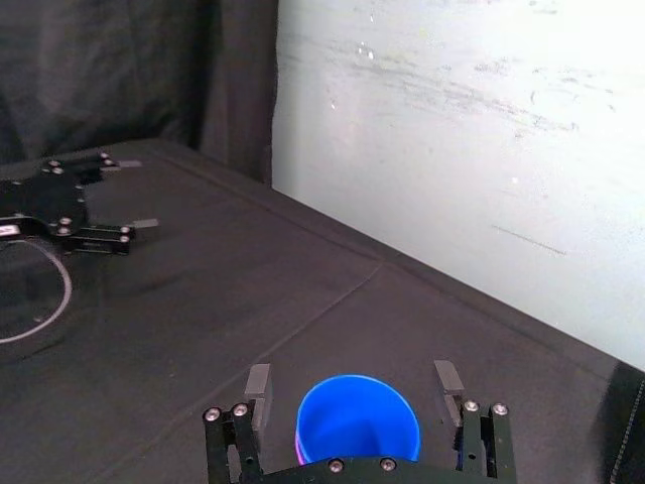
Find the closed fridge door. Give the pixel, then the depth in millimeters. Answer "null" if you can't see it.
null
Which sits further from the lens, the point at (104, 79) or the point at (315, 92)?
point at (315, 92)
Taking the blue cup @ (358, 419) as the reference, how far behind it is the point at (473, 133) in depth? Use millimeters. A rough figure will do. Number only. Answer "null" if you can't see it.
400
